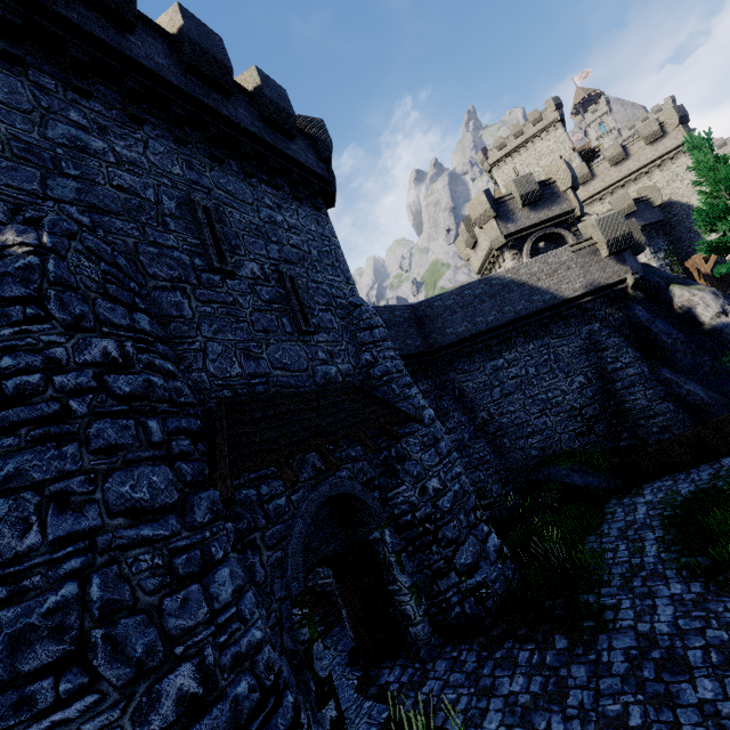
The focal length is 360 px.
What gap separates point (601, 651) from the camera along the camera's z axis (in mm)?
6574

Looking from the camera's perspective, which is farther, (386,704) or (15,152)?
(386,704)

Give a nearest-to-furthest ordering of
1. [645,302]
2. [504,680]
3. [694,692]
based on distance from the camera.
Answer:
[694,692]
[504,680]
[645,302]

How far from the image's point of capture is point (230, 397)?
7.10 metres

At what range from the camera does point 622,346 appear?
672 inches

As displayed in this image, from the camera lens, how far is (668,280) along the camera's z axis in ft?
62.3

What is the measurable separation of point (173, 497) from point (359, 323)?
7960 millimetres

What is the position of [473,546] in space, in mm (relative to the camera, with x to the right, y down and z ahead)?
(2996, 5004, 10039)

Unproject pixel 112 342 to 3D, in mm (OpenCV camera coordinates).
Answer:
(-3591, -316, 5188)

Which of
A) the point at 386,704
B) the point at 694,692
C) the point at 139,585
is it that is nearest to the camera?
the point at 139,585

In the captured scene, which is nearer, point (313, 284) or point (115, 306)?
point (115, 306)

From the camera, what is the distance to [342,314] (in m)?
11.6

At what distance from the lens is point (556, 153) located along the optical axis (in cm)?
4950

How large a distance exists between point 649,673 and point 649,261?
3578cm

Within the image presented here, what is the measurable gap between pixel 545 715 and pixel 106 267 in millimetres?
9993

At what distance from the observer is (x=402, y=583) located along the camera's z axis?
872 centimetres

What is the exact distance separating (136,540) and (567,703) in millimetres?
7027

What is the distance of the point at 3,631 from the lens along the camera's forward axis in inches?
133

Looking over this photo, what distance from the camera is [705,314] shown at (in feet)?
54.5

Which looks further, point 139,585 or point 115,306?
point 115,306

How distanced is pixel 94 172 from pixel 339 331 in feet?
21.4

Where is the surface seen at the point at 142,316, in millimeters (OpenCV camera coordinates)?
(-3630, -789, 5941)

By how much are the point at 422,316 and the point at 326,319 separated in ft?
28.2
